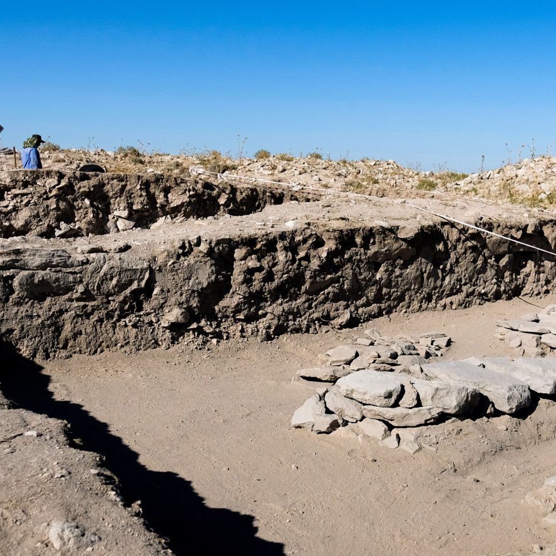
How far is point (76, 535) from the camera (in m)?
3.449
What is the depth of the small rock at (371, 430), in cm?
659.8
